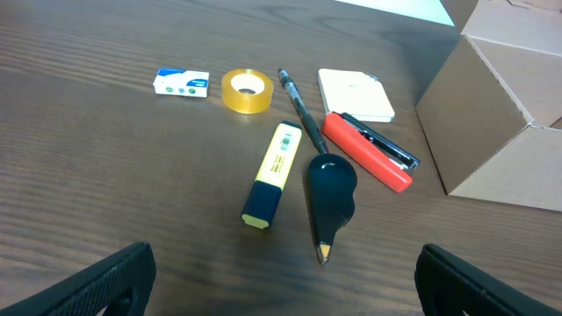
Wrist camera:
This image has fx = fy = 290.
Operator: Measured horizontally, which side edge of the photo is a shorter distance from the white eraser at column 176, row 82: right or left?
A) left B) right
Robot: A
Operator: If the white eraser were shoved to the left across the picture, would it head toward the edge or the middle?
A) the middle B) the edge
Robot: B
